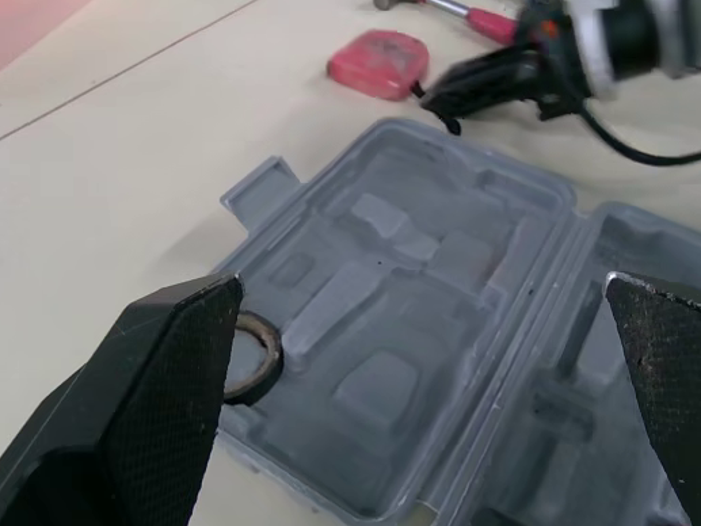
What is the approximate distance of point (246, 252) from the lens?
9.67 inches

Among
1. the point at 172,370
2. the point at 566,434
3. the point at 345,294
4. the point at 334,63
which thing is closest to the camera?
the point at 172,370

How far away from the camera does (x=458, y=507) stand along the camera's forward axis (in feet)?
0.567

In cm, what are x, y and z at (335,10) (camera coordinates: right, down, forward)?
(-1.3, -21.1, 43.9)

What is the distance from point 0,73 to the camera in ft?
1.212

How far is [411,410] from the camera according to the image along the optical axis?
20.8cm

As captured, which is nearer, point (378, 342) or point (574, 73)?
point (378, 342)

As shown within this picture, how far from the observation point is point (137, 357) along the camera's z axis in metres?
0.067

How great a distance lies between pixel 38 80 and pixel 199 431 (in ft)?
1.219

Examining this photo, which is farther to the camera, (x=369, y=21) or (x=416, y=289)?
(x=369, y=21)

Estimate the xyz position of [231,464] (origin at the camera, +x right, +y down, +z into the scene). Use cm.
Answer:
(-4.3, 7.3, 19.9)

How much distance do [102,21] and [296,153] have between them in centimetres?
22.9

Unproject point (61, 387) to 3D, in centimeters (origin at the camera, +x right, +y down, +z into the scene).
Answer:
(-3.4, 1.5, 6.5)

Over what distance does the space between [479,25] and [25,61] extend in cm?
33.5

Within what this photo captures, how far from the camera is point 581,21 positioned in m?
0.265

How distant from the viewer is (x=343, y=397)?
0.211 meters

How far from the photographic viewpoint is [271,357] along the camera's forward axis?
0.216 metres

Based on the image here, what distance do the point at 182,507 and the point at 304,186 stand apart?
8.16 inches

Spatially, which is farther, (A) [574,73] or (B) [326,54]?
(B) [326,54]

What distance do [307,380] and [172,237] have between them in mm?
109

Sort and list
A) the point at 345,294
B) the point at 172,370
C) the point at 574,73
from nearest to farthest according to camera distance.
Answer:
the point at 172,370 < the point at 345,294 < the point at 574,73

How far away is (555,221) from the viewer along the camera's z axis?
264mm

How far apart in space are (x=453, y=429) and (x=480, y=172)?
5.89 inches
